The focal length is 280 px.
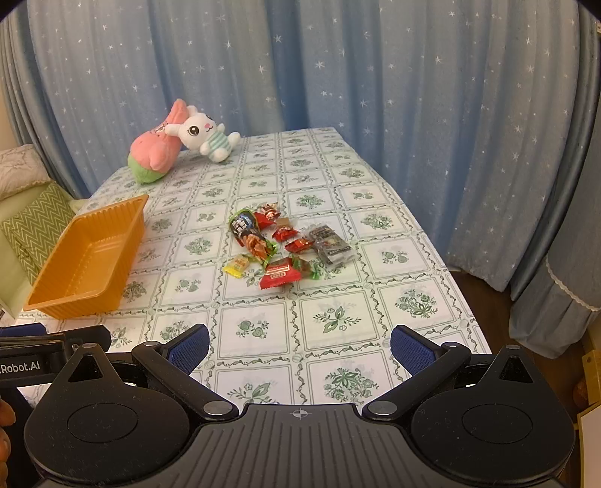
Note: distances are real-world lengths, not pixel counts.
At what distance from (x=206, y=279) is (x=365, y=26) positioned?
0.88 m

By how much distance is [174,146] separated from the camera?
65.6 cm

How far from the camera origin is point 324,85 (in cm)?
79.1

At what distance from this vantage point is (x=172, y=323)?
34.2 centimetres

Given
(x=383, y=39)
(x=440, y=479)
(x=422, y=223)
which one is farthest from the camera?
(x=422, y=223)

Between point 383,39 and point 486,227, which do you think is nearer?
point 383,39

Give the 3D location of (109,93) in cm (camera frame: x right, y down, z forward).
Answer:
(-80.4, -70.3, 82.8)

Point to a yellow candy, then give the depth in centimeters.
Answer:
(237, 265), 39.8 centimeters

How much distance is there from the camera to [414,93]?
2.463ft

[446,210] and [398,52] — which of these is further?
[446,210]

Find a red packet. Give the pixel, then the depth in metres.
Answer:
[280,276], 0.345 metres

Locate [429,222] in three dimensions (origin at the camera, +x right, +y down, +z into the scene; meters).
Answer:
(0.522, -0.149, 1.038)

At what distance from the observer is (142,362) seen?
7.3cm

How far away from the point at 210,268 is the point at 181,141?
43.8 centimetres

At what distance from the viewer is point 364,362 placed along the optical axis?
0.28 meters

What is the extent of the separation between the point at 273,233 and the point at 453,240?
1.07 meters

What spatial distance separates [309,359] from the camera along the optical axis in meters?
0.29

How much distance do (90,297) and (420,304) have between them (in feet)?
1.42

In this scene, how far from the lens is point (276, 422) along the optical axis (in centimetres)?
5.3
